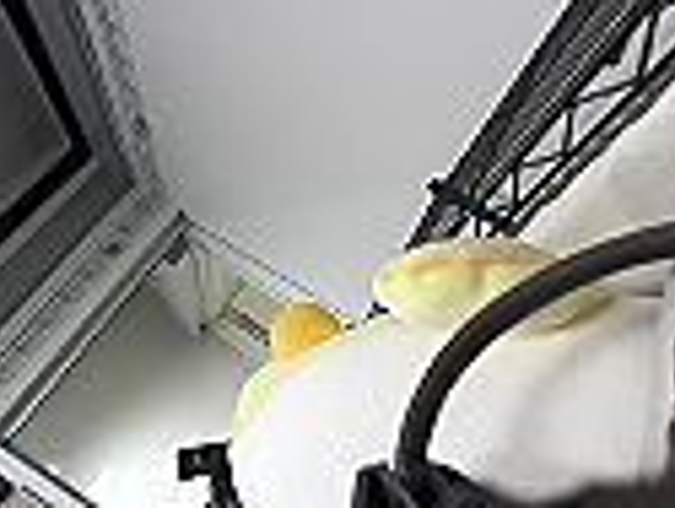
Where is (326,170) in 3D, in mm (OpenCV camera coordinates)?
(-25, -187, 1054)

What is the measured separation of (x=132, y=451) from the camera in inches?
101.73

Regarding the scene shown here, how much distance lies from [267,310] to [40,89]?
1.791 meters

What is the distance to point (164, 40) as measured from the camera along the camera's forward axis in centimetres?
96.5

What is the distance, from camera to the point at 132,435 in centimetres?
261.2

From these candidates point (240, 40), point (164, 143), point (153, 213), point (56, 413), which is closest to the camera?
point (240, 40)

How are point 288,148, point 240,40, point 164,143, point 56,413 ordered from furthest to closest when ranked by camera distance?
point 56,413
point 164,143
point 288,148
point 240,40

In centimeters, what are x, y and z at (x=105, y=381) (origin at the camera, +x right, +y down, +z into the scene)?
(-134.6, 73.6, 269.0)

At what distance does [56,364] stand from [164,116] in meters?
0.812

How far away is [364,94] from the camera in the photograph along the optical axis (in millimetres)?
820

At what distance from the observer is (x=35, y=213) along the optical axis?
1489mm

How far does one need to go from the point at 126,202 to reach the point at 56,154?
311 mm

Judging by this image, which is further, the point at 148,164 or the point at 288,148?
the point at 148,164

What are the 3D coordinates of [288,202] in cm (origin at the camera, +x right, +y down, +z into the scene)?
(-12.9, -13.5, 124.4)

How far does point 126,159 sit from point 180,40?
0.614 meters

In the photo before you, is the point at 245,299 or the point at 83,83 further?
the point at 245,299

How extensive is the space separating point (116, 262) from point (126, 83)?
60.2cm

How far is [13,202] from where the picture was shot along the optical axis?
1.502m

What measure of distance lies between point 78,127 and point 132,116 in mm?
532

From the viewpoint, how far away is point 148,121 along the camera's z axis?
1261mm

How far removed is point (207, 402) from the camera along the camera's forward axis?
2771mm

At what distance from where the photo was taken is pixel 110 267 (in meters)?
1.504

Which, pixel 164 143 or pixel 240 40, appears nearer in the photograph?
pixel 240 40
